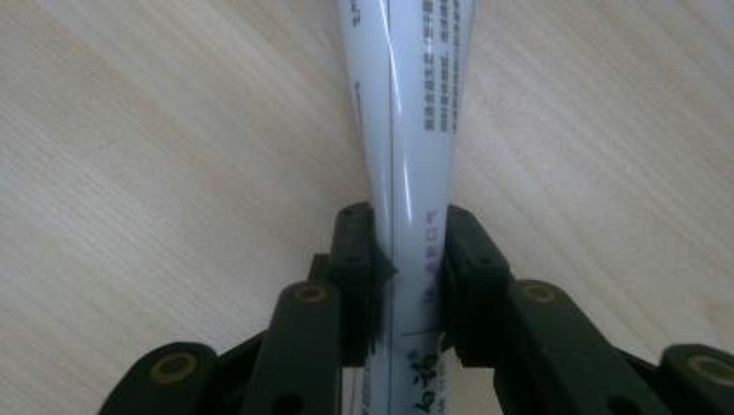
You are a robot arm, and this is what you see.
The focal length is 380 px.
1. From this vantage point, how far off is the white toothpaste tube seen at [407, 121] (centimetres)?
7.5 centimetres
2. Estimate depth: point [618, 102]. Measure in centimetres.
10.8 centimetres
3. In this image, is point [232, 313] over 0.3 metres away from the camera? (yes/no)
no
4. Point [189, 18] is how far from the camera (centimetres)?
10.7 centimetres
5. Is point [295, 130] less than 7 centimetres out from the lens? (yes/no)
no
